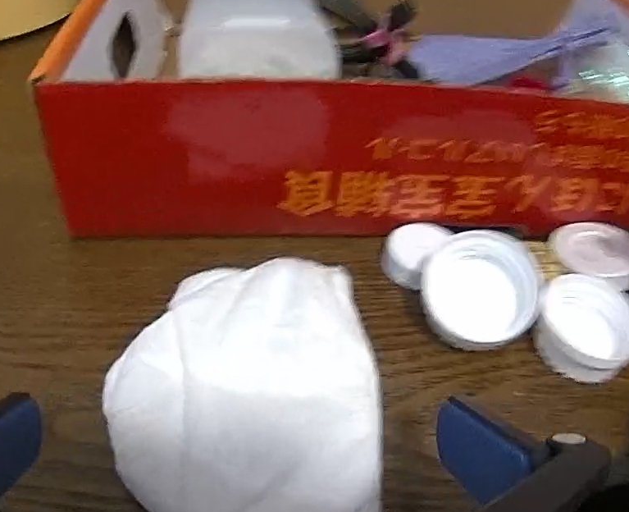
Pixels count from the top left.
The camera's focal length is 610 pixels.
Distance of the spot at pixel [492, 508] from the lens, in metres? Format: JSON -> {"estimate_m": 0.077}
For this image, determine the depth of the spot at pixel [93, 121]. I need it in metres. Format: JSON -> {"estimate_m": 0.197}
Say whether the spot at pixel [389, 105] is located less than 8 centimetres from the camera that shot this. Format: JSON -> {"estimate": false}
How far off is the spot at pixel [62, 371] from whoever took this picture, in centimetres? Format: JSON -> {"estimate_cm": 18.7}
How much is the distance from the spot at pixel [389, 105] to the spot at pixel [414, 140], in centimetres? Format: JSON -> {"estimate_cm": 1.9}
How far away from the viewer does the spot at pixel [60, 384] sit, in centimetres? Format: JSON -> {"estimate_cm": 18.3}
